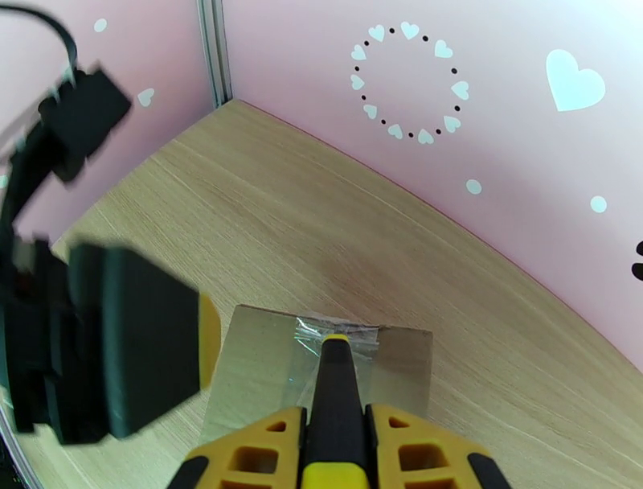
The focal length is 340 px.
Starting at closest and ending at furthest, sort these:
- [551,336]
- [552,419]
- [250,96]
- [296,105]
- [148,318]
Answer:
[148,318] < [552,419] < [551,336] < [296,105] < [250,96]

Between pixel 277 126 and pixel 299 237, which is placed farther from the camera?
pixel 277 126

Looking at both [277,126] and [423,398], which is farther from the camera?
[277,126]

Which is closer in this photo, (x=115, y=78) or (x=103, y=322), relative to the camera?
(x=103, y=322)

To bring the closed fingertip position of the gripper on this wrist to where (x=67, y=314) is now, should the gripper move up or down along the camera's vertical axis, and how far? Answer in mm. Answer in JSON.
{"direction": "up", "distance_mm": 31}

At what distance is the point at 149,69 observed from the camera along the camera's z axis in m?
0.447

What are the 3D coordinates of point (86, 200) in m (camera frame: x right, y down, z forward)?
(-0.447, -0.093, 0.481)

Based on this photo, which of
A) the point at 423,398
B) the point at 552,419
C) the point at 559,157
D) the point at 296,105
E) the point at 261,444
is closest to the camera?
the point at 261,444

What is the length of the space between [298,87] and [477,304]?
418 mm

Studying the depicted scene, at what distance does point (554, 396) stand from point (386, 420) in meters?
0.410

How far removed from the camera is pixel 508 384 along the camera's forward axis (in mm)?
348

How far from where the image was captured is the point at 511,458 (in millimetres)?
297

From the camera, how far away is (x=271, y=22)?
0.423 meters

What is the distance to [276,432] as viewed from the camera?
0.073m

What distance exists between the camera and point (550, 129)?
0.287m

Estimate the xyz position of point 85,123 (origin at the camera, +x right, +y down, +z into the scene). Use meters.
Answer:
(-0.102, -0.053, 0.102)

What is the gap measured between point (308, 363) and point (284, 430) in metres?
0.117

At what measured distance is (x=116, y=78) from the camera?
0.401m

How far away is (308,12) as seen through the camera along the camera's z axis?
0.375m

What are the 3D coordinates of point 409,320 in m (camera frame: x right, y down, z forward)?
(0.092, 0.081, 0.387)

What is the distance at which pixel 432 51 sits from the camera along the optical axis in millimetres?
320

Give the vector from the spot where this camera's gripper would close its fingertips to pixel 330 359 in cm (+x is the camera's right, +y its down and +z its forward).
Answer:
(-0.3, -1.5, 1.3)

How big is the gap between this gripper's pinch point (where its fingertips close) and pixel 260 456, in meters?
0.029

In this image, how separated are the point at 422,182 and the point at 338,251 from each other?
0.163 m

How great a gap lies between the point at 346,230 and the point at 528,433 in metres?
0.364

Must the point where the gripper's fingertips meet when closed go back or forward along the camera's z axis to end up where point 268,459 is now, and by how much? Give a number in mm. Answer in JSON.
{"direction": "back", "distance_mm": 22}

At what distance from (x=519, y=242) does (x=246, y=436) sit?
44.9 cm
